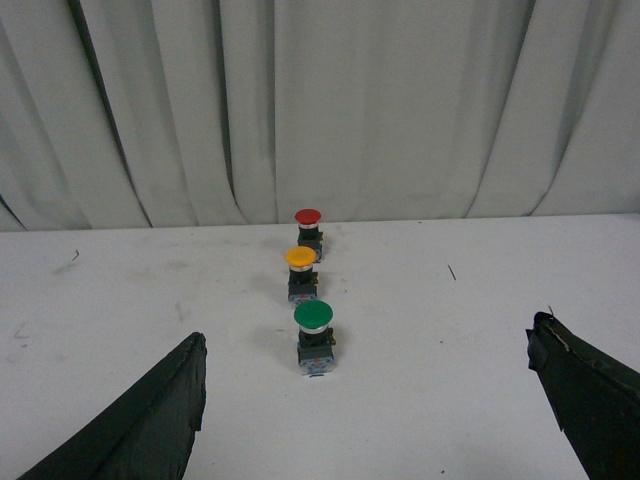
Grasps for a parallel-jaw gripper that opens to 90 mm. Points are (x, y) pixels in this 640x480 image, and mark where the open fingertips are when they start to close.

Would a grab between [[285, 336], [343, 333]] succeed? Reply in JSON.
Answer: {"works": true}

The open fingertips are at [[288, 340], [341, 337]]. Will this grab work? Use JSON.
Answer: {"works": true}

